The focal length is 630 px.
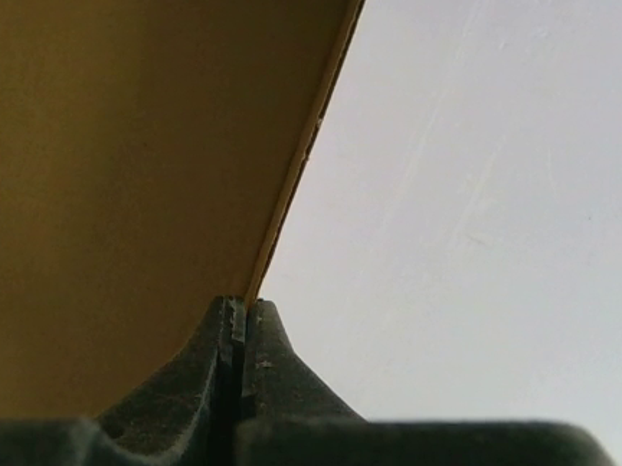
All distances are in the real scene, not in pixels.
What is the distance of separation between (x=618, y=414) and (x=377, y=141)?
35.1 cm

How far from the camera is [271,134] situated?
17.2cm

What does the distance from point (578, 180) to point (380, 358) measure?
0.256 metres

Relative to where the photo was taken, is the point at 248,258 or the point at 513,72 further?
the point at 513,72

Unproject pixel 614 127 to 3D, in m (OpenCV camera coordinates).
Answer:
(0.265, -0.093, 0.564)

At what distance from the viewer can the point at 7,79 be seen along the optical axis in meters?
0.165

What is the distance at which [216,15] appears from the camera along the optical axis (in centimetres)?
17.1

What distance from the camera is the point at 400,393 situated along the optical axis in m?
0.657

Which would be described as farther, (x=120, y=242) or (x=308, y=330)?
(x=308, y=330)

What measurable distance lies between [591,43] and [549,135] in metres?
0.084

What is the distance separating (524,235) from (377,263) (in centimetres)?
13.9

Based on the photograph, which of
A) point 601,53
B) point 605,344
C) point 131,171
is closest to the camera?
point 131,171

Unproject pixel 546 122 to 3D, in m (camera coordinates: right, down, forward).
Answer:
(0.210, -0.099, 0.573)

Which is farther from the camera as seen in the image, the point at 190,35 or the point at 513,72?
the point at 513,72

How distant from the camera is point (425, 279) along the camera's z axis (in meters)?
0.625

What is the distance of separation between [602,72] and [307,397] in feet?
1.834

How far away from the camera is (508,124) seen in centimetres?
57.9

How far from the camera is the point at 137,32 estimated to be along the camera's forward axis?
0.551ft

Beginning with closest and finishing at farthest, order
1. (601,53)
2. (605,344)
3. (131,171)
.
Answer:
(131,171)
(601,53)
(605,344)

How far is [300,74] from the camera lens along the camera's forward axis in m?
0.173

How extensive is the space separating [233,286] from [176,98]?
54 mm

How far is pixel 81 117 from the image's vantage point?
0.166m

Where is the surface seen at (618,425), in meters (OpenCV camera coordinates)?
(0.296, 0.186, 0.622)
